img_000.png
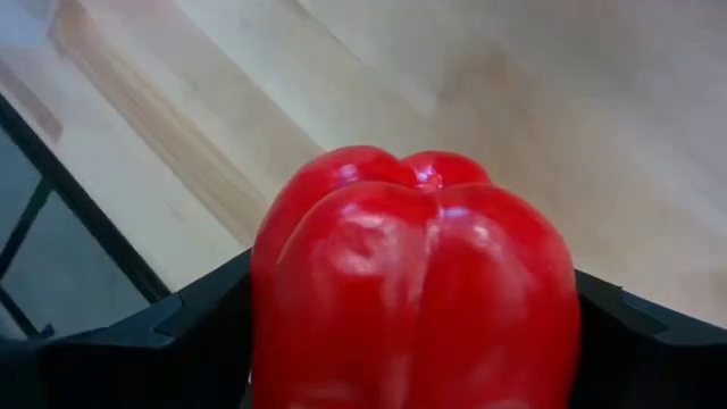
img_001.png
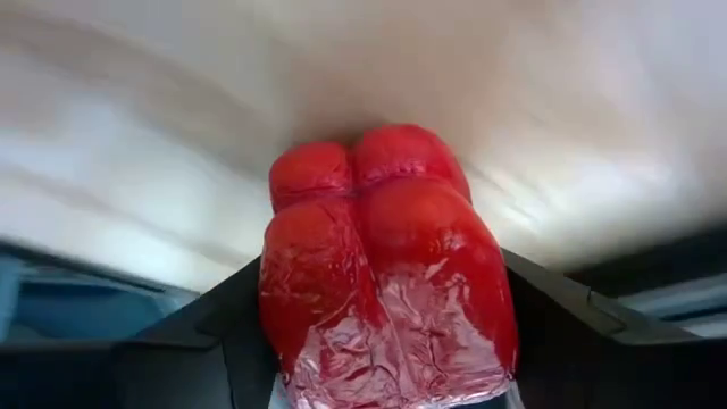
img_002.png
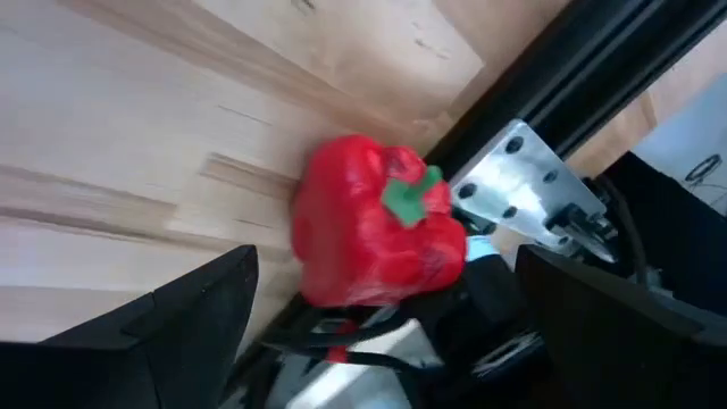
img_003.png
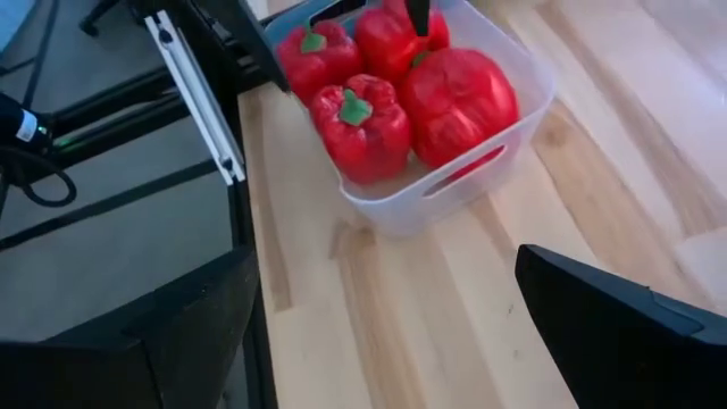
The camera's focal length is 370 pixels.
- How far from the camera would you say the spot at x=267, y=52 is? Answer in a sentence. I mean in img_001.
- The depth is 8.3 cm.
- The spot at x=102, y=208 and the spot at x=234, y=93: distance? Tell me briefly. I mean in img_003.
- About 149.3 cm apart.
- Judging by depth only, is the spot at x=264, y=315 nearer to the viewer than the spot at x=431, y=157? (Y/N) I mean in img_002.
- N
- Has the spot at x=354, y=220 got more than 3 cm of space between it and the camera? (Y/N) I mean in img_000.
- Y
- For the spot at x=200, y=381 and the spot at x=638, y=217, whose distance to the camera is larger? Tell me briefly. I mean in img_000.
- The spot at x=638, y=217.
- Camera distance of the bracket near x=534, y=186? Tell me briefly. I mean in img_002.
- 21.5 cm.
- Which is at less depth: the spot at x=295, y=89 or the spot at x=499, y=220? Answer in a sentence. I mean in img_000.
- The closer one is the spot at x=499, y=220.
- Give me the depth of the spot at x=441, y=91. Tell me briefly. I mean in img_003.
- 23.9 cm or so.
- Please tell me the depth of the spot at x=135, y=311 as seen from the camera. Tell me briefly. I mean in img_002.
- Roughly 6.7 cm from the viewpoint.
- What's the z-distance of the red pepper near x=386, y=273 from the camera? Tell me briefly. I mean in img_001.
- Estimated at 7.3 cm.
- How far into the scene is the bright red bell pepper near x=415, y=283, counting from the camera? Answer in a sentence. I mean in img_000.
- Its depth is about 6.5 cm.
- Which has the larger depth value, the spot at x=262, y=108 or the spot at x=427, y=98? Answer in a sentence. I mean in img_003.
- It would be the spot at x=262, y=108.
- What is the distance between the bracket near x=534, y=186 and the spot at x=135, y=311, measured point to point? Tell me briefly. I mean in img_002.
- About 20.7 cm, straight-line.
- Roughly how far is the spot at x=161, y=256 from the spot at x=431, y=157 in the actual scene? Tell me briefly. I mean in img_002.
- Best guess: 13.9 cm.
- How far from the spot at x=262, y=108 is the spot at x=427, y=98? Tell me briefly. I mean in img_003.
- Around 20.4 cm, point to point.
